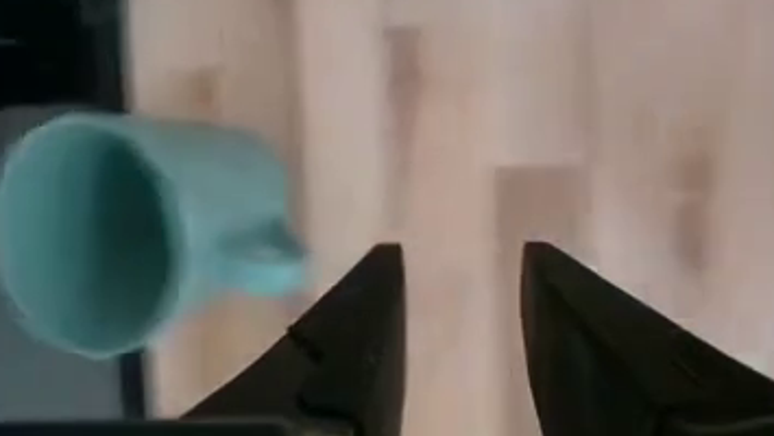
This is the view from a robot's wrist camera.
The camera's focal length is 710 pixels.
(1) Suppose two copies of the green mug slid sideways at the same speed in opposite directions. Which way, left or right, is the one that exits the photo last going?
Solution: right
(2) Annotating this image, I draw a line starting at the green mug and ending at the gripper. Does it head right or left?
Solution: right
